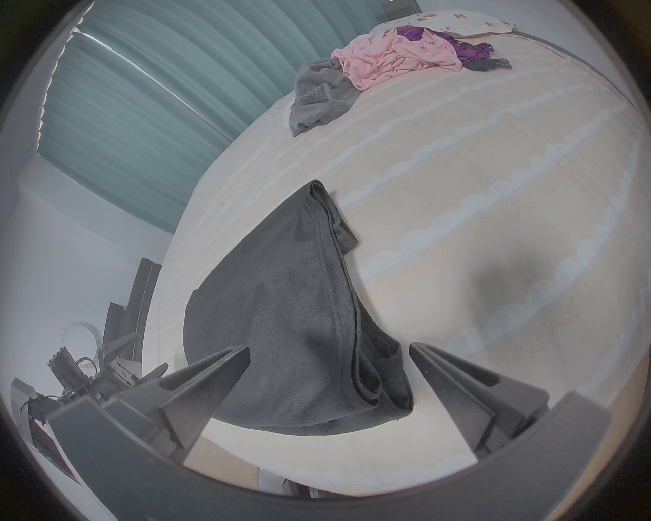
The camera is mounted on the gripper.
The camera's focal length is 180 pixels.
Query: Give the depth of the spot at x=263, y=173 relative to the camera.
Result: 0.329 m.
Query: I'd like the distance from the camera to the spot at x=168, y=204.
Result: 1.598 m.
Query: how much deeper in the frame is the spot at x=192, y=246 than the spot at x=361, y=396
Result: 0.356 m.
